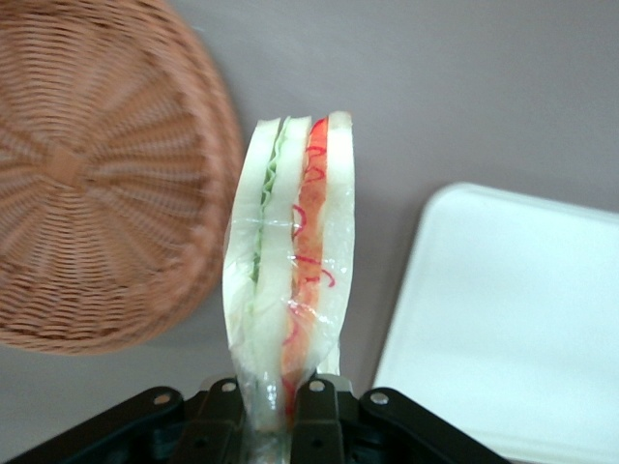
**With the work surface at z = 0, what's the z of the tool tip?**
17.8 centimeters.

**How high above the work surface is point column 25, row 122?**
1.5 centimeters.

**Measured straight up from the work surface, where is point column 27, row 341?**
5.6 centimeters.

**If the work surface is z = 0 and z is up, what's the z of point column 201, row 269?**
5.6 centimeters.

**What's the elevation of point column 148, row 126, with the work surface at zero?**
1.7 centimeters.

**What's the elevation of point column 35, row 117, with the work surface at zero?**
1.6 centimeters.

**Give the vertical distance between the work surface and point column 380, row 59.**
0.0 centimeters.

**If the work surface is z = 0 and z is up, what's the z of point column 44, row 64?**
1.5 centimeters.

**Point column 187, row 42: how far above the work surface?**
6.1 centimeters.

